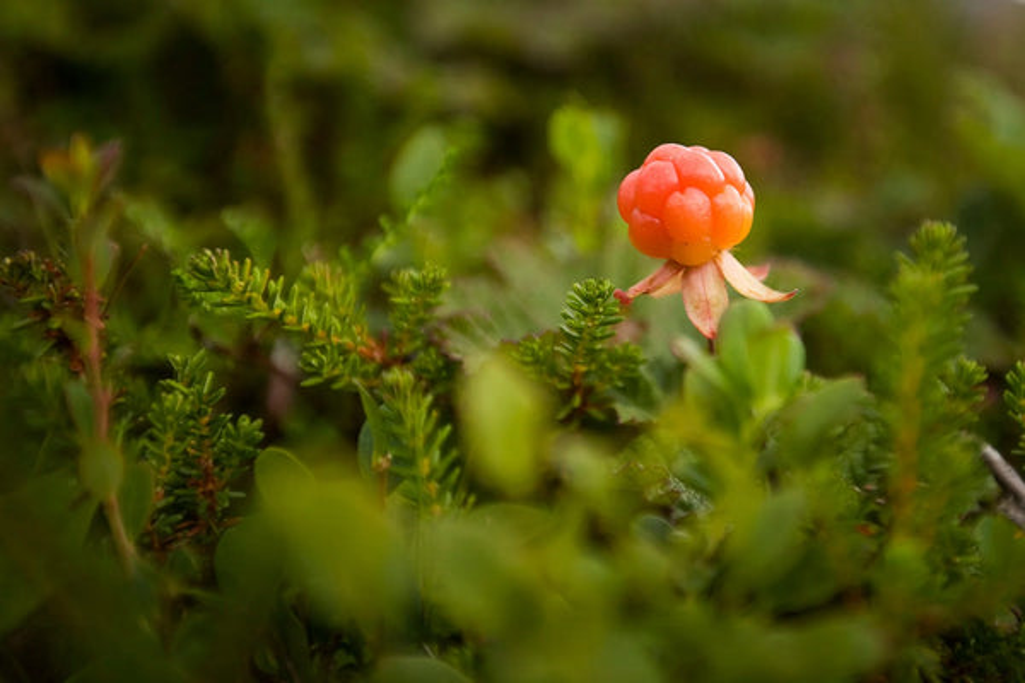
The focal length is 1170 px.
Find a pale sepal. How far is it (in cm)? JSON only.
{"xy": [704, 297], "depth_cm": 15.0}
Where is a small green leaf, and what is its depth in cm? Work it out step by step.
Pixel: (504, 426)
Endpoints: (491, 357), (516, 494)
Apparent span = √((516 - 491)² + (494 - 357)²) = 139 px
True span ≈ 1.3 cm
Distance from the camera = focal length · true span / apparent span = 1170 · 1.3 / 139 = 10.9 cm
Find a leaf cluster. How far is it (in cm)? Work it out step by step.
Pixel: (195, 455)
Endpoints: (188, 540), (200, 354)
Apparent span = √((200 - 188)² + (540 - 354)²) = 186 px
True span ≈ 2.2 cm
Distance from the camera = focal length · true span / apparent span = 1170 · 2.2 / 186 = 13.8 cm
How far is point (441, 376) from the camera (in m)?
0.157
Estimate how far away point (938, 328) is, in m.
0.123
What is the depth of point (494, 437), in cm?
10.7
